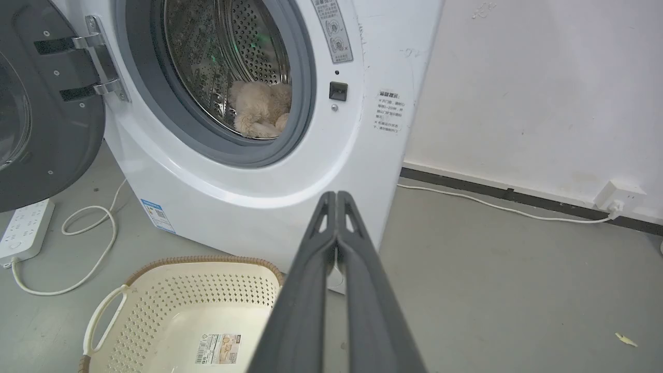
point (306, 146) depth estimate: 41.1 centimetres.
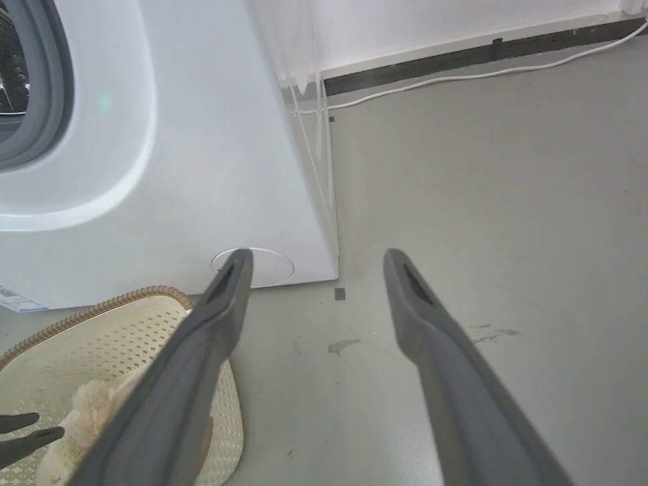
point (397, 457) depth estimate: 39.4 centimetres.
